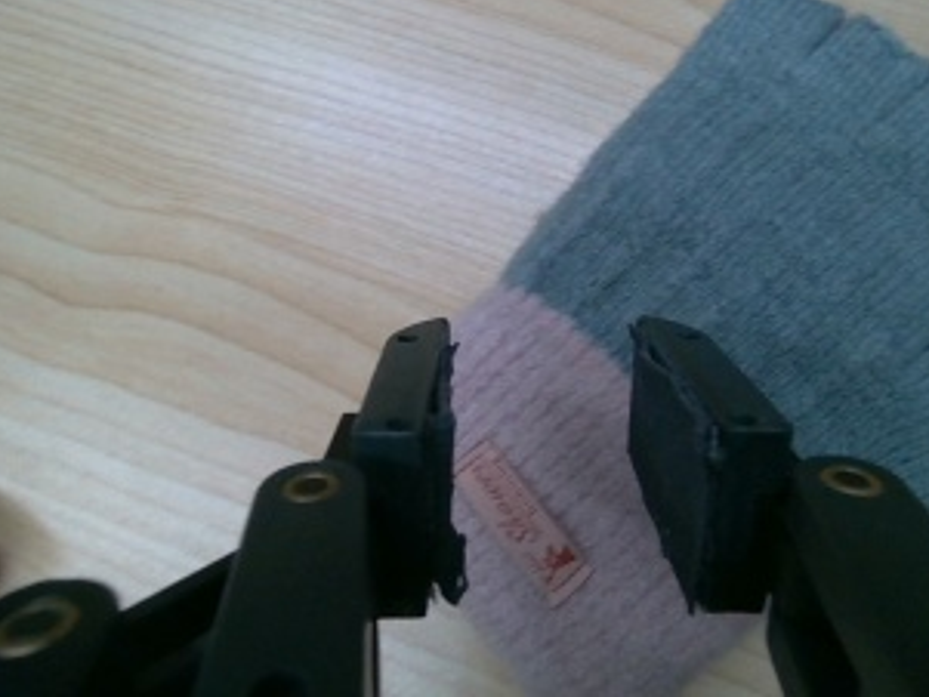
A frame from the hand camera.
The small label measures 1.0 cm across.
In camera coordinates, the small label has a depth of 12.3 cm.
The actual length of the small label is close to 3.1 cm.
